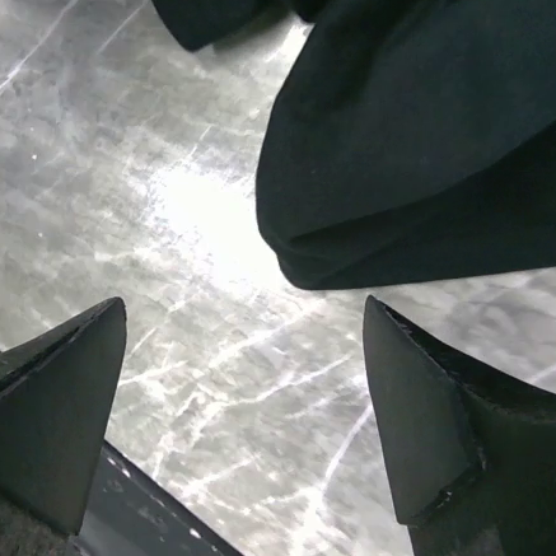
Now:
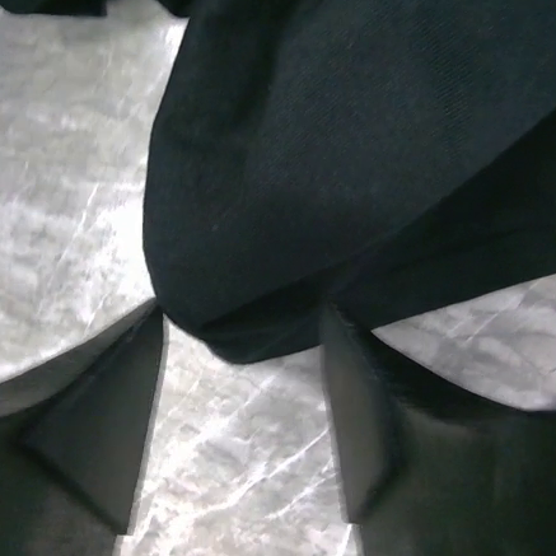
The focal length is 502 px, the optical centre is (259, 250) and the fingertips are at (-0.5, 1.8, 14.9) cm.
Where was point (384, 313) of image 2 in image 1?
[420, 271]
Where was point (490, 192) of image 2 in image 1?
[521, 191]
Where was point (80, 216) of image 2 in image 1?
[192, 148]
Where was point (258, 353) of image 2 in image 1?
[315, 279]
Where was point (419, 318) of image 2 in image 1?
[445, 281]
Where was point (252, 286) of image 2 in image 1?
[328, 213]
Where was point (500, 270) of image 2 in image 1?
[517, 255]
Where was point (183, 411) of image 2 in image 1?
[238, 318]
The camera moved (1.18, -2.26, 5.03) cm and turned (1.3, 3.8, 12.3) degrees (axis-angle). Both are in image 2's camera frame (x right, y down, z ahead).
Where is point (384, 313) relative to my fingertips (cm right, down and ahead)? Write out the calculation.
In image 1: (420, 271)
Lens distortion: small
With the camera's turn undone = (420, 271) rotated by (-1.3, -3.8, -12.3) degrees = (386, 251)
Disparity in y = 251 - 313 = -62 px
Pixels from centre = 251 - 250 = 1 px
Depth = (focal length * move down - pixels from centre * move ahead) / disparity = (502 * (-2.26) - 1 * 5.03) / (-62) = (-1134.52 - 5.03) / (-62) = -1139.55 / (-62) = 18.4 cm
Right of the camera = (x - centre x) * depth / focal length = (384 - 259) * 18.4 / 502 = 4.6 cm
Down from the camera = (y - centre y) * depth / focal length = (313 - 250) * 18.4 / 502 = 2.3 cm
Offset = (right, down, depth) - fingertips = (4.6, 2.3, 18.4) - (-0.5, 1.8, 14.9) = (5.1, 0.5, 3.5) cm
Between the fingers? no
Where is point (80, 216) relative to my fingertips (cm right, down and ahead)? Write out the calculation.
In image 1: (192, 148)
Lens distortion: small
With the camera's turn undone = (192, 148) rotated by (-1.3, -3.8, -12.3) degrees = (139, 179)
Disparity in x = 139 - 80 = 59 px
Pixels from centre = 139 - 259 = -120 px
Depth = (focal length * move right - pixels from centre * move ahead) / disparity = (502 * 1.18 - (-120) * 5.03) / 59 = (592.36 - (-603.6)) / 59 = 1195.96 / 59 = 20.3 cm
Right of the camera = (x - centre x) * depth / focal length = (80 - 259) * 20.3 / 502 = -7.2 cm
Down from the camera = (y - centre y) * depth / focal length = (216 - 250) * 20.3 / 502 = -1.4 cm
Offset = (right, down, depth) - fingertips = (-7.2, -1.4, 20.3) - (-0.5, 1.8, 14.9) = (-6.7, -3.2, 5.4) cm
Between the fingers? no
